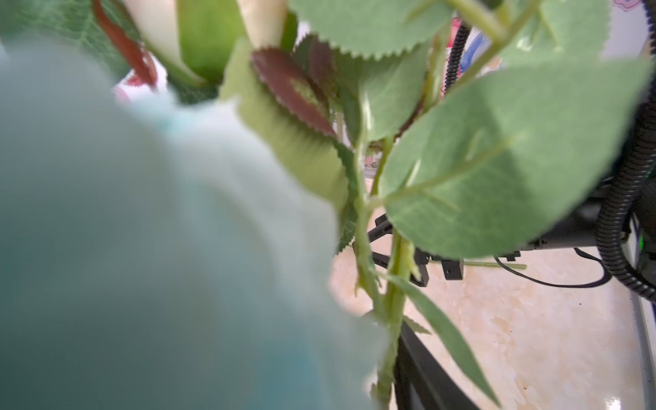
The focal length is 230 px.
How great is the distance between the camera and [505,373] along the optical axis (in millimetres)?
285

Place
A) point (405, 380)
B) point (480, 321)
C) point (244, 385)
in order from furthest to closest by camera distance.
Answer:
point (480, 321) → point (405, 380) → point (244, 385)

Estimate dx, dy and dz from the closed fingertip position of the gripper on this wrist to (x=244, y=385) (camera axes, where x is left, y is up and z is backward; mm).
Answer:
(15, 19, 54)

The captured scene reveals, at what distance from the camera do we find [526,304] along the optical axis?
320mm

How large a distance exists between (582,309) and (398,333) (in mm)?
387

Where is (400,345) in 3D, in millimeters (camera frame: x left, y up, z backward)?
(-26, -47, -79)

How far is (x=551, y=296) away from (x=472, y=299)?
0.319 feet

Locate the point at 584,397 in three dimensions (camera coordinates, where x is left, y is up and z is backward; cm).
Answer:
(-28.6, -20.4, -25.3)

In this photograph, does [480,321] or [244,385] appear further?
[480,321]

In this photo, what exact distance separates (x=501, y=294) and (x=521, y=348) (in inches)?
2.55

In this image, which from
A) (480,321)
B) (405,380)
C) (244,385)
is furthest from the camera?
(480,321)

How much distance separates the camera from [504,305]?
1.073ft

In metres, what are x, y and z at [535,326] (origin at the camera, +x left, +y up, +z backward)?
(-0.277, -0.157, -0.303)

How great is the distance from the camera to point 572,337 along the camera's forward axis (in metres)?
0.285

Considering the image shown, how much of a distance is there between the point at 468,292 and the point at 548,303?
9.3 cm

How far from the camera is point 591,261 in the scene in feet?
1.065

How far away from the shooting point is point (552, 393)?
0.263 m

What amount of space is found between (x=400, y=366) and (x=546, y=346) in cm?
34.5

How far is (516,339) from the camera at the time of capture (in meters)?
0.301

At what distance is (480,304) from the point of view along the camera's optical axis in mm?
337

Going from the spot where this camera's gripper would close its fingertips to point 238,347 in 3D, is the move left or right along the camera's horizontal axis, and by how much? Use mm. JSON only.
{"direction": "left", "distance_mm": 17}

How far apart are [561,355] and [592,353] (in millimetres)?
30

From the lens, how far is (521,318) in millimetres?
312

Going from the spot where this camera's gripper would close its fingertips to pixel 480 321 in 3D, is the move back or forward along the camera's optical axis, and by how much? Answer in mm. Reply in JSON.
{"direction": "forward", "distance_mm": 230}

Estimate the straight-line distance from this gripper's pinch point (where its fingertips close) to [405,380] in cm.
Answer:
3.3
